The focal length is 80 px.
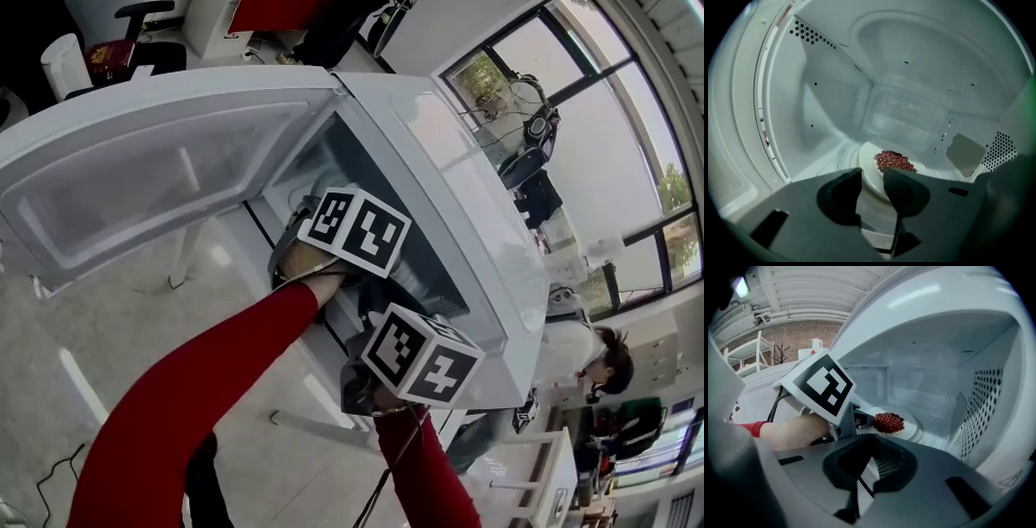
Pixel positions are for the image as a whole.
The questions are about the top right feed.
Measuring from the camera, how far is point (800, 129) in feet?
0.337
